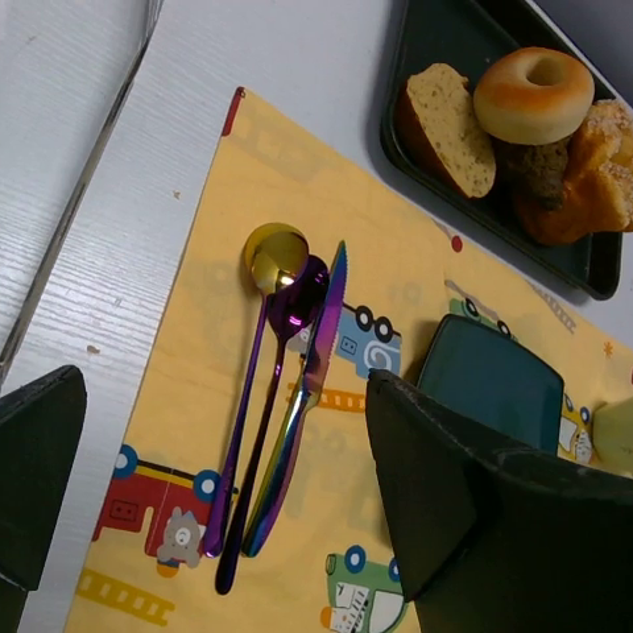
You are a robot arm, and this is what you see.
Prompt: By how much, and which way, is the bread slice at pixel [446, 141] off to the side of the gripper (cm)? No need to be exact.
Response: right: 16 cm

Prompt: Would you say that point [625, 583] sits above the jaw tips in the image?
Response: no

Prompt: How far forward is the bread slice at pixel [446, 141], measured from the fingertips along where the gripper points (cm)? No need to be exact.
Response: ~29 cm

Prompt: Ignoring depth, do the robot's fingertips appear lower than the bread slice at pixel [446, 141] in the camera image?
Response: yes

